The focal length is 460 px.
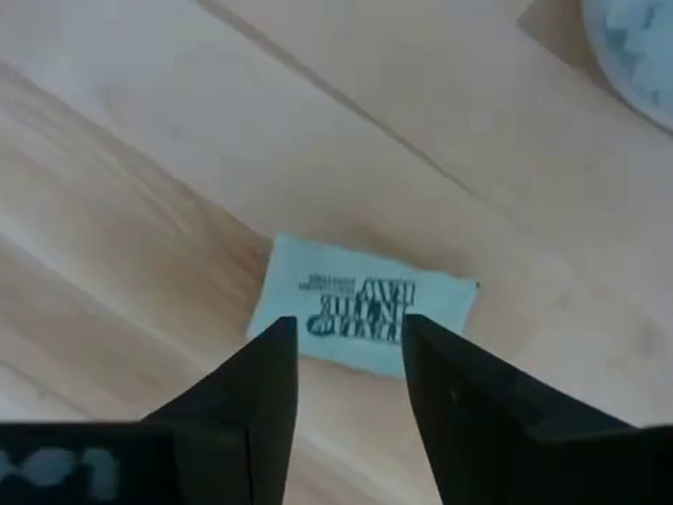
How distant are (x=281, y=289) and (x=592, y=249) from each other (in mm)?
90

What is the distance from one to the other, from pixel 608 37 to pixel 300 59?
0.271ft

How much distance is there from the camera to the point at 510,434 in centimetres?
6.3

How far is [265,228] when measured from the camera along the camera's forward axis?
134mm

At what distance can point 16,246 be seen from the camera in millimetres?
133

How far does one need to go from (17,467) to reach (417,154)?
4.63 inches

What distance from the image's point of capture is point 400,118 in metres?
0.131

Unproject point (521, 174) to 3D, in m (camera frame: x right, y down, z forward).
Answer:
(0.052, -0.022, 0.133)

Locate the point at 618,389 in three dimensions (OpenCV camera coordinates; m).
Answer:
(0.083, 0.040, 0.139)

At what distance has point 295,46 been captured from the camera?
5.06 inches

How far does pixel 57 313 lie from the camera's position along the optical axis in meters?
0.135

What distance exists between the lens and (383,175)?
0.132 m

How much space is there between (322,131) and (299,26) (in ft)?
0.097

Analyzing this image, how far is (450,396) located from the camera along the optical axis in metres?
0.081

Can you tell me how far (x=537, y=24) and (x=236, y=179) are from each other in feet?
0.307

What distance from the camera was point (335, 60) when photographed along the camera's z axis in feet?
0.423

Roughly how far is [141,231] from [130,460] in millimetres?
110

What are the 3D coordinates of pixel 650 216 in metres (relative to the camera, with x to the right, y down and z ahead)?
(0.089, -0.010, 0.134)
